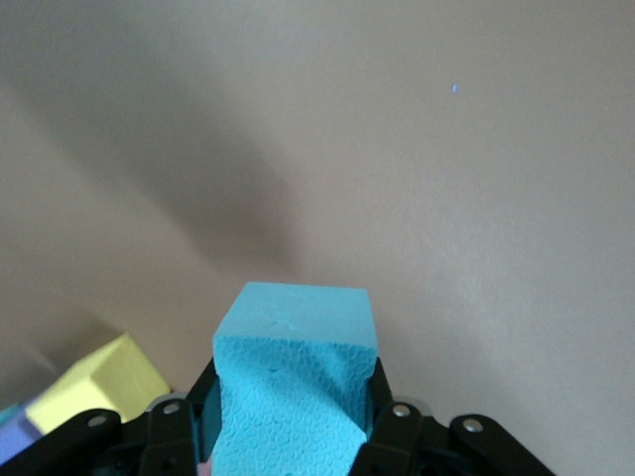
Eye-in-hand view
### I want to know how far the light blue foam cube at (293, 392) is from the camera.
approximately 134 mm

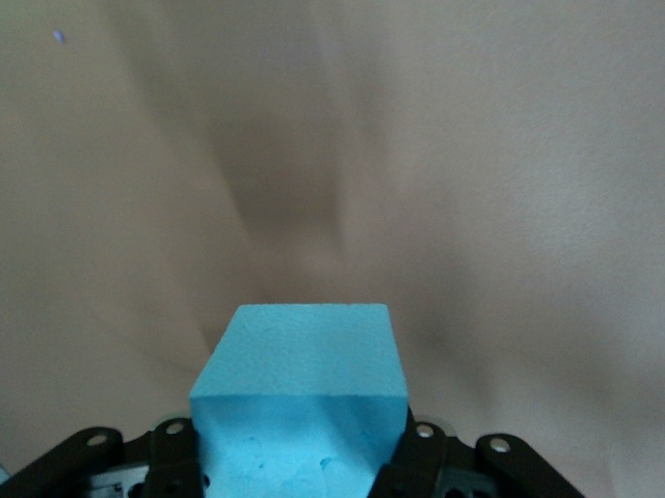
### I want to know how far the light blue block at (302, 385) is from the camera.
approximately 106 mm

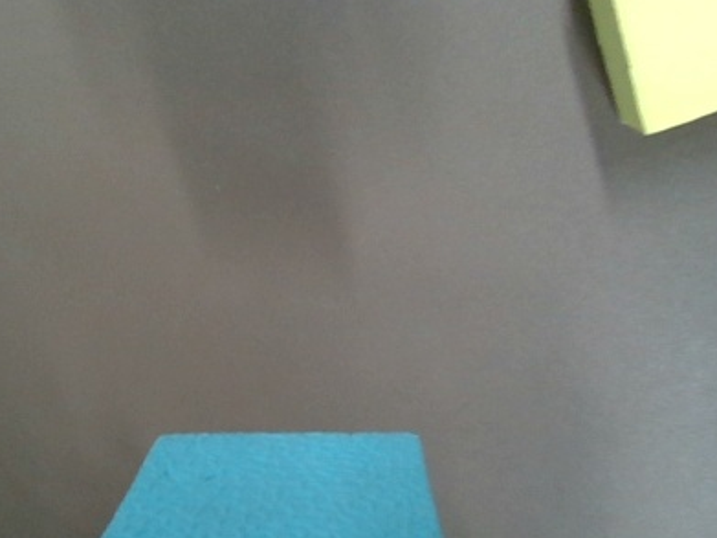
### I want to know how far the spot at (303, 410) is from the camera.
approximately 329 mm

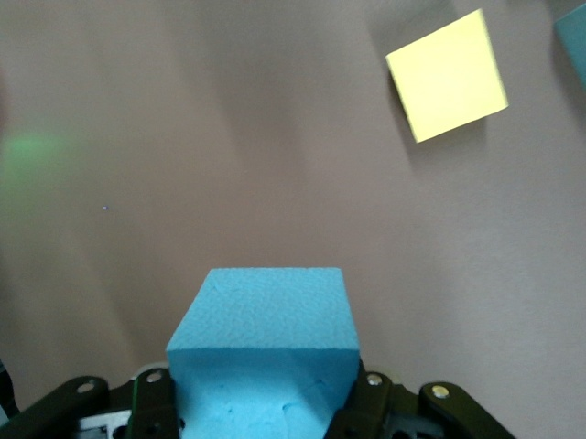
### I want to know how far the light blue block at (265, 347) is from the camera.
approximately 104 mm

